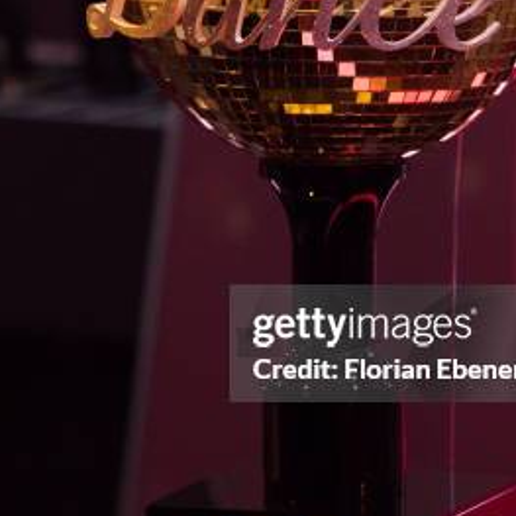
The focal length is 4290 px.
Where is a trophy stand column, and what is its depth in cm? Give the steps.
Location: (322, 428)
Edge pixels: (334, 165), (334, 511)
Size in pixels = 511 − 165 = 346 px
Real size ≈ 16.1 cm
Distance from the camera = focal length × real size ÷ size in pixels = 4290 × 16.1 ÷ 346 = 199.6 cm
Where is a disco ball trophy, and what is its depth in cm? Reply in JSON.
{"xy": [330, 67], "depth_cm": 192.5}
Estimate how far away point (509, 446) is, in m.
2.363
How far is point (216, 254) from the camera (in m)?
2.416
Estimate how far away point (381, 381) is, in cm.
200.5
